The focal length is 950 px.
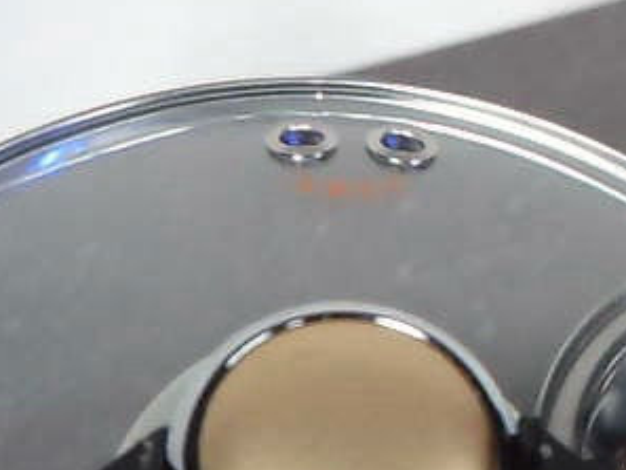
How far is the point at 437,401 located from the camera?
0.118 meters

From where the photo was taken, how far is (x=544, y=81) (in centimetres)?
79.7

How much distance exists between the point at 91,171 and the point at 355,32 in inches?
25.32

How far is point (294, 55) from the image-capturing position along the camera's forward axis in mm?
842

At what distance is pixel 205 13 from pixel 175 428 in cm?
72.0

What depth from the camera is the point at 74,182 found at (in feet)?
0.718

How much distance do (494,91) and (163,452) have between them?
720mm

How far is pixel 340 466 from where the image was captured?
11.3cm

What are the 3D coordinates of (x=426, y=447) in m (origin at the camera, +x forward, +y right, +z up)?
(0.114, 0.014, -0.026)

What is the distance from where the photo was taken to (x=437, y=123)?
0.223 m

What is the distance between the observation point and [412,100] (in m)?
0.221

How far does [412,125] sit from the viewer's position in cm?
22.4

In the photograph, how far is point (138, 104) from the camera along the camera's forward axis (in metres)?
0.217

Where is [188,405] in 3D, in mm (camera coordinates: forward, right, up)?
(118, -15, -21)

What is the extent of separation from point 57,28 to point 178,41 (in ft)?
0.316

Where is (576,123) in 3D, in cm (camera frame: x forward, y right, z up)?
(74.3, 20.6, 8.7)
